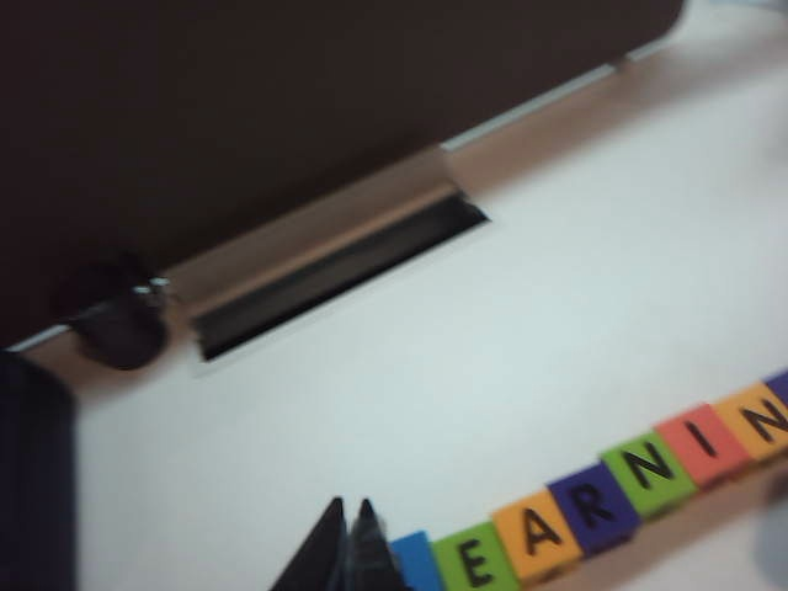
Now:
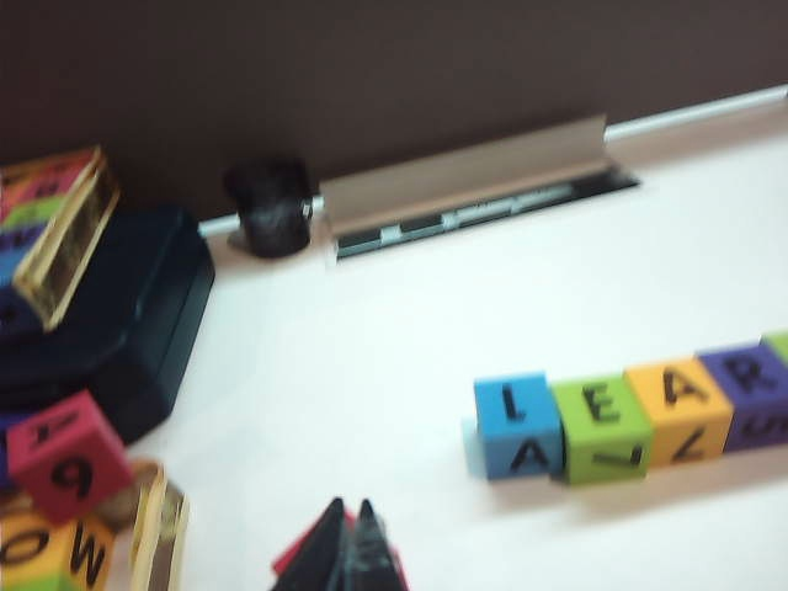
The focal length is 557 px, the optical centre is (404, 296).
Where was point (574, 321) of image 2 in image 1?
[445, 414]
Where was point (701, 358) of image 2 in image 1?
[550, 491]
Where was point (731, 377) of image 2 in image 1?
[577, 509]
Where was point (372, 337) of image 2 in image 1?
[257, 465]
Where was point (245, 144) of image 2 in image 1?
[62, 255]
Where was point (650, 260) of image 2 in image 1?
[505, 322]
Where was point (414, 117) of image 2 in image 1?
[249, 185]
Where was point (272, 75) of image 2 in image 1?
[72, 187]
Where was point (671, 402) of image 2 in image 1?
[531, 547]
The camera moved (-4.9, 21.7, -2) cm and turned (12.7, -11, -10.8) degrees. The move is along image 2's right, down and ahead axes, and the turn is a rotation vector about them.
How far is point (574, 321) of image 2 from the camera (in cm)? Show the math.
Same point in image 1: (445, 414)
Lens distortion: small
Corrected for the turn = (445, 414) rotated by (-12.7, 11, 10.8) degrees = (525, 575)
Parallax in y = 575 − 321 = 254 px
Pixels from centre = 575 − 296 = 279 px
Depth = (focal length × move down − pixels from centre × move ahead) / parallax = (557 × 21.7 − 279 × (-2)) / 254 = (12086.9 − (-558)) / 254 = 12644.9 / 254 = 49.8 cm
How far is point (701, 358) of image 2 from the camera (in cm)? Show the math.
Same point in image 1: (550, 491)
Lens distortion: small
Corrected for the turn = (550, 491) rotated by (-12.7, 11, 10.8) degrees = (637, 706)
Parallax in y = 706 − 358 = 348 px
Pixels from centre = 706 − 296 = 410 px
Depth = (focal length × move down − pixels from centre × move ahead) / parallax = (557 × 21.7 − 410 × (-2)) / 348 = (12086.9 − (-820)) / 348 = 12906.9 / 348 = 37.1 cm
